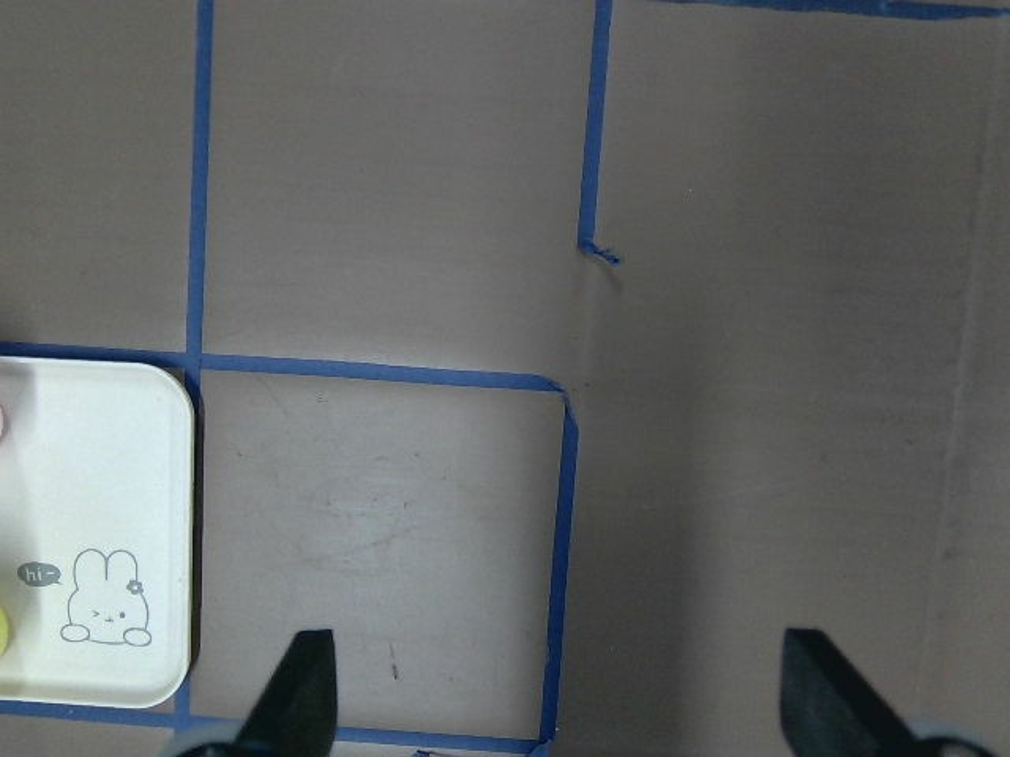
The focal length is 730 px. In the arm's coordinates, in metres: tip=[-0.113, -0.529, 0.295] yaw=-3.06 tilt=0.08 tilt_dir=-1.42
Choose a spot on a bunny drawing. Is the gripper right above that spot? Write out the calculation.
Bunny drawing: pixel (106, 607)
Where the gripper would land: (535, 456)
Error right in the picture ~ -0.281 m
Error up in the picture ~ -0.095 m
Picture right, in the arm's axes = (cos(yaw), sin(yaw)) = (cos(-3.06), sin(-3.06)) = (-0.997, -0.082)
Picture up, in the arm's axes = (-sin(yaw), cos(yaw)) = (0.082, -0.997)
Move = error right * picture right + error up * picture up = -0.281 * (-0.997, -0.082) + (-0.095) * (0.082, -0.997) = (0.272, 0.118) m
New position = tip + move = (-0.113, -0.529) + (0.272, 0.118) = (0.159, -0.411) m
Distance to move = sqrt(0.272**2 + 0.118**2) = 0.296 m
Lined up (within 0.02 m)? 0.296 >= 0.02, so no
